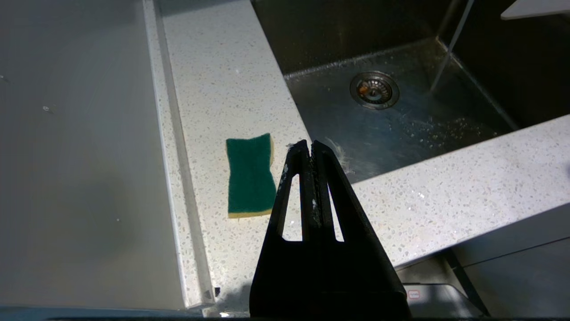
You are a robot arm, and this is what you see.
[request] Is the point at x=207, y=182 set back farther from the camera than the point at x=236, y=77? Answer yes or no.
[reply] no
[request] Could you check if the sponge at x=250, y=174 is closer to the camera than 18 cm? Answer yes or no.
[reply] no
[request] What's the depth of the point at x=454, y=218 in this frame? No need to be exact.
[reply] approximately 32 cm
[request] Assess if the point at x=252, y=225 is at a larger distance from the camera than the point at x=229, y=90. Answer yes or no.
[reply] no
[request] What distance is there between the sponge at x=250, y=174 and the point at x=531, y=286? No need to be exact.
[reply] approximately 90 cm
